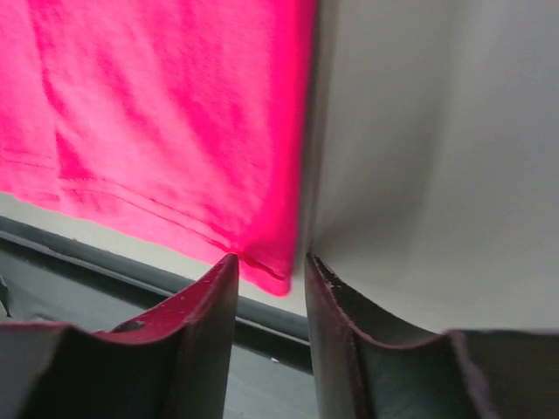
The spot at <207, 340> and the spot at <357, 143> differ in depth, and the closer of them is the spot at <207, 340>.
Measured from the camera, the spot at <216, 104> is 128 mm away.
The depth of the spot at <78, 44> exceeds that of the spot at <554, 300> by 28 mm.
